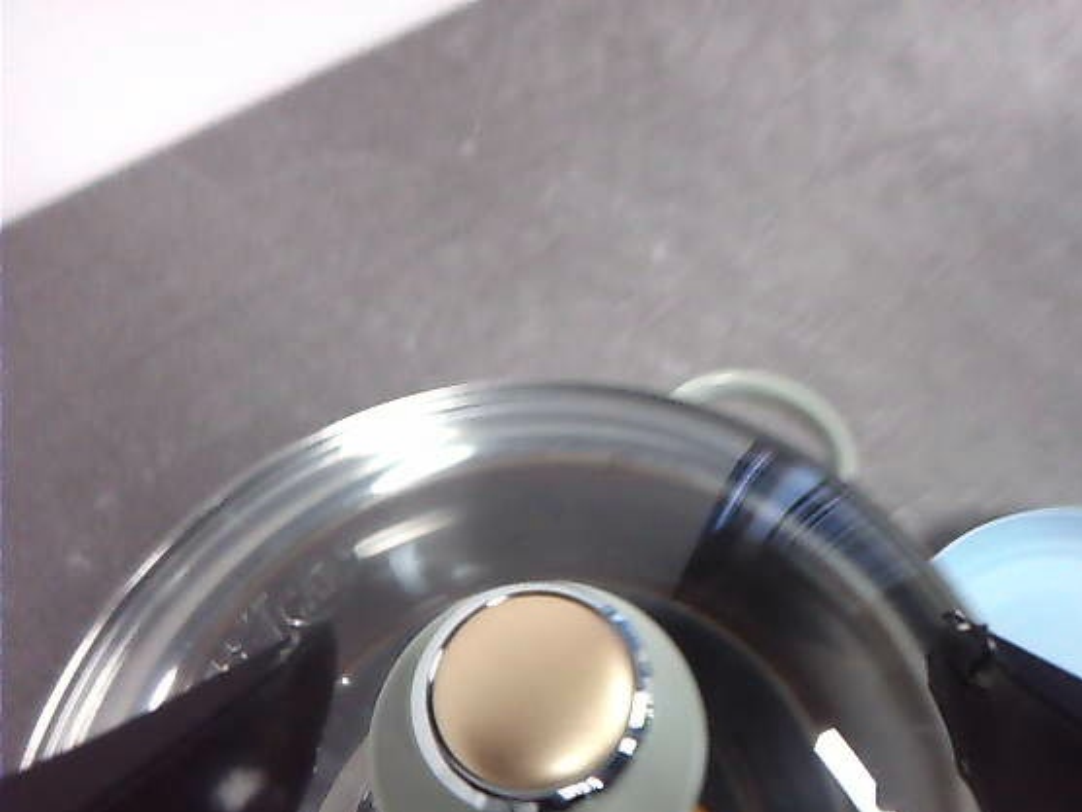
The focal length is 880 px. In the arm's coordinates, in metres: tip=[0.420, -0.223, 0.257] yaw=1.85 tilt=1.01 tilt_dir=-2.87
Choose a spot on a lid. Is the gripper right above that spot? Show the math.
Lid: pixel (438, 497)
Where the gripper would land: (635, 749)
Error right in the image ≈ -0.061 m
Error up in the image ≈ 0.103 m
Image right, in the arm's axes = (cos(yaw), sin(yaw)) = (cos(1.85), sin(1.85)) = (-0.276, 0.961)
Image up, in the arm's axes = (-sin(yaw), cos(yaw)) = (-0.961, -0.276)
Move = error right × image right + error up × image up = -0.061 × (-0.276, 0.961) + 0.103 × (-0.961, -0.276) = (-0.082, -0.087) m
Target = tip + move = (0.420, -0.223) + (-0.082, -0.087) = (0.338, -0.310) m
Distance to move = √((-0.082)² + (-0.087)²) = 0.120 m
Lined up (within 0.02 m)? 0.120 ≥ 0.02, so no
